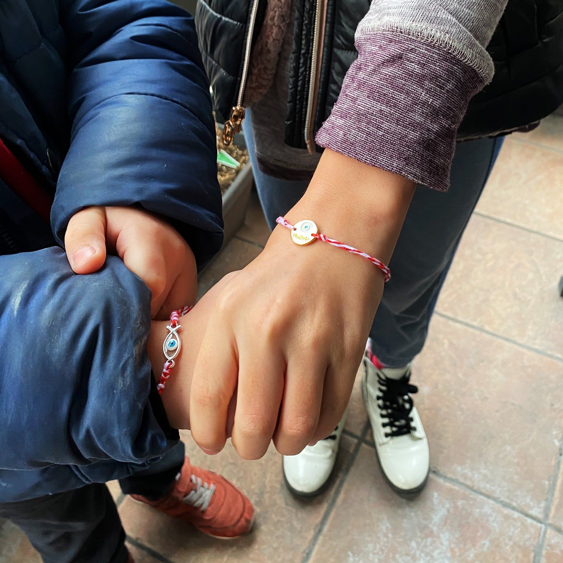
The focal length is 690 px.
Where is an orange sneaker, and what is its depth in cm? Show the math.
Position in the image: (206, 503)
Edge pixels: (131, 494), (253, 520)
Span in pixels = sqrt((253 - 131)**2 + (520 - 494)**2) = 125 px
Real span ~ 18.7 cm
Distance from the camera = focal length * real span / span in pixels = 690 * 18.7 / 125 = 103.2 cm
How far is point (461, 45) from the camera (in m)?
0.507
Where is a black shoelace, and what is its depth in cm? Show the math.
Position in the image: (396, 404)
Edge pixels: (394, 379), (399, 435)
Span in pixels = sqrt((399 - 394)**2 + (435 - 379)**2) = 56 px
Real span ~ 9.3 cm
Distance from the camera = focal length * real span / span in pixels = 690 * 9.3 / 56 = 114.6 cm
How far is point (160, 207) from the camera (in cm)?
59.3
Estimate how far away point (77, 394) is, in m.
0.513
